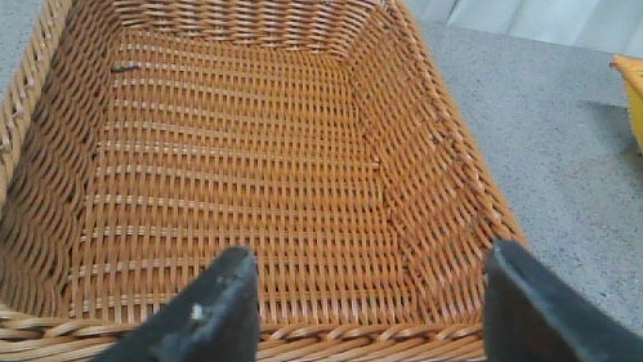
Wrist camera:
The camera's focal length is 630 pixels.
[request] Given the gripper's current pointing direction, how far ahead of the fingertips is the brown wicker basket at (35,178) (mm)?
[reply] 166 mm
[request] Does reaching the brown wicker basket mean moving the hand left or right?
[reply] left
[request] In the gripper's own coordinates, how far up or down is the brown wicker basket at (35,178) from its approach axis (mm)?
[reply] down 45 mm
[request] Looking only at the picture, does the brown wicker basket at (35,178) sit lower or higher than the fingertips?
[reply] higher
